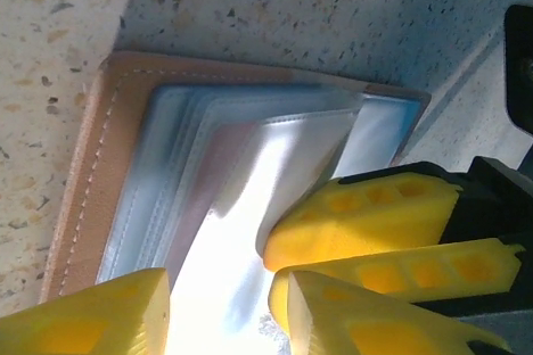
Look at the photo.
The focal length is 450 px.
Q1. Q: Based on the wrist camera image, which vertical direction must the end effector shift to point directly at the open card holder at pixel (91,189)?
A1. Up

Q2. The open card holder at pixel (91,189), left of the hand or right of it?
A2. Left

Q3. I need the approach-axis distance from the fingertips to the open card holder at pixel (91,189).
A3. 1.1 cm

